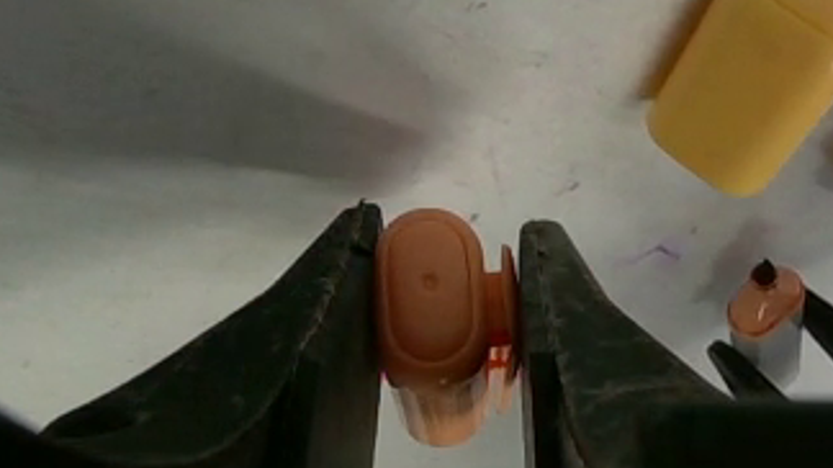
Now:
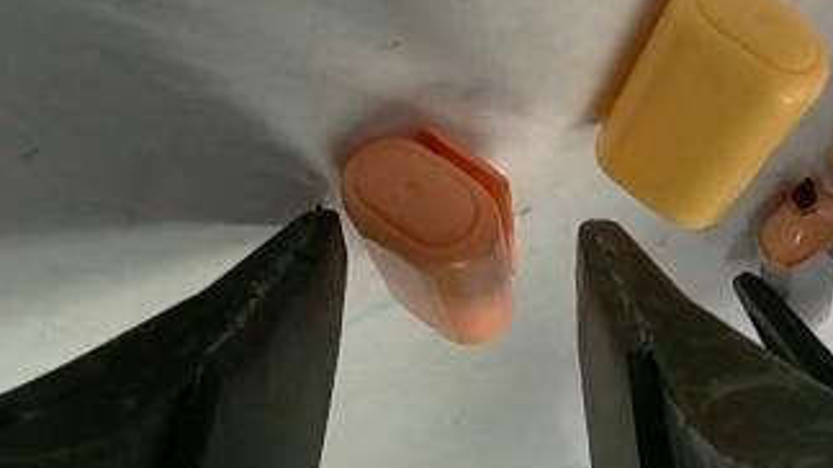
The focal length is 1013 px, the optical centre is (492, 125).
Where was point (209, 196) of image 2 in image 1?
[297, 149]
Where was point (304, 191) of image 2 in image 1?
[380, 148]
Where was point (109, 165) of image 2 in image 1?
[216, 111]
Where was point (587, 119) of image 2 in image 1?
[641, 94]
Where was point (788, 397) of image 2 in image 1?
on the gripper
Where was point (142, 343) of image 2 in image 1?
on the gripper
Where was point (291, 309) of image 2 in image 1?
on the gripper
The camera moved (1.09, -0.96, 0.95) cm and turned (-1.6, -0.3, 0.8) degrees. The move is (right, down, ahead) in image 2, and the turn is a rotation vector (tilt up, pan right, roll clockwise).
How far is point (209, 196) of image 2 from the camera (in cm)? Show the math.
Match in image 1: (297, 149)
Lens distortion: small
Corrected for the turn = (297, 149) rotated by (1.6, 0.3, -0.8) degrees = (303, 123)
Disparity in x = 303 - 209 = 94 px
Pixels from centre = 303 - 492 = -189 px
Depth = (focal length * move right - pixels from centre * move ahead) / disparity = (1013 * 1.09 - (-189) * 0.95) / 94 = (1104.17 - (-179.55)) / 94 = 1283.72 / 94 = 13.7 cm
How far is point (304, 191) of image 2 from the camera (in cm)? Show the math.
Match in image 1: (380, 148)
Lens distortion: small
Corrected for the turn = (380, 148) rotated by (1.6, 0.3, -0.8) degrees = (386, 121)
Disparity in x = 386 - 304 = 82 px
Pixels from centre = 386 - 492 = -106 px
Depth = (focal length * move right - pixels from centre * move ahead) / disparity = (1013 * 1.09 - (-106) * 0.95) / 82 = (1104.17 - (-100.7)) / 82 = 1204.87 / 82 = 14.7 cm
